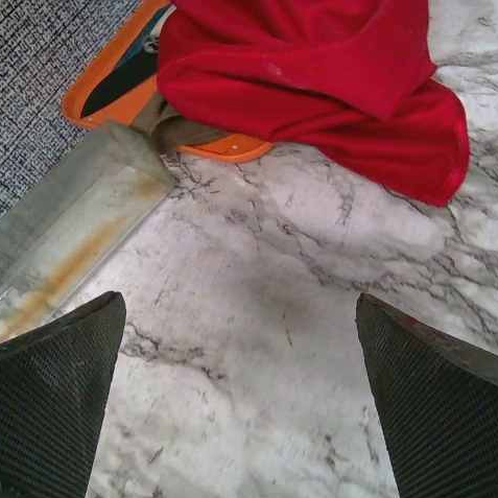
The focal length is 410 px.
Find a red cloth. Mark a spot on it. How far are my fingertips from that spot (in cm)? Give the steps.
Where the fingertips would meet: at (225, 301), depth ≈ 15.0 cm
Red cloth: at (330, 75), depth ≈ 22.3 cm
Forward = object depth − fingertip depth = 22.3 − 15.0 = 7.3 cm
Right of the fingertips ≈ 5.4 cm
Down from the fingertips ≈ -11.4 cm
Straight-line distance = √(forward² + right² + down²) = √(7.3² + 5.4² + (-11.4)²) = 14.6 cm
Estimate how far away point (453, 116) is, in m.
0.269
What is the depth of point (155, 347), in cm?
24.8
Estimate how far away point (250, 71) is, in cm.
24.0
